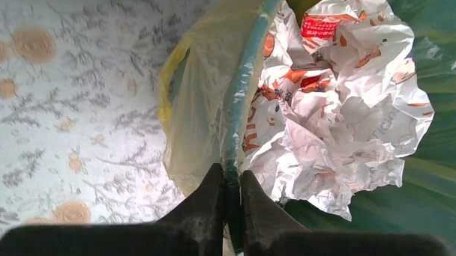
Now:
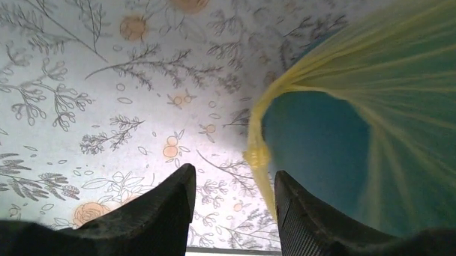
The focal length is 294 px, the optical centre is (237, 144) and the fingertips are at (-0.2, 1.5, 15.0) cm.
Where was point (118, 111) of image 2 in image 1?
[21, 149]
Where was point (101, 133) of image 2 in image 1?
[15, 169]
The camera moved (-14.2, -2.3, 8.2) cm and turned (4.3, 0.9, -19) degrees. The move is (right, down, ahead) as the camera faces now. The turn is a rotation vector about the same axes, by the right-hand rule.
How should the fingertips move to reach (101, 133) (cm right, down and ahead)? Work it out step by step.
Match in image 1: (15, 169)
Lens distortion: small
With the camera's turn undone = (15, 169) rotated by (-4.3, -0.9, 19) degrees = (8, 116)
Disparity in x = 8 - 101 = -93 px
Pixels from centre = 8 - 237 = -229 px
Depth = (focal length * move right - pixels from centre * move ahead) / disparity = (294 * (-14.2) - (-229) * 8.2) / (-93) = (-4174.8 - (-1877.8)) / (-93) = -2297 / (-93) = 24.7 cm
Right of the camera = (x - centre x) * depth / focal length = (101 - 237) * 24.7 / 294 = -11.4 cm
Down from the camera = (y - centre y) * depth / focal length = (133 - 144) * 24.7 / 294 = -0.9 cm
From the fingertips = (right, down, depth) - fingertips = (-11.4, -0.9, 24.7) - (-0.2, 1.5, 15.0) = (-11.2, -2.4, 9.7) cm
Between the fingers? no
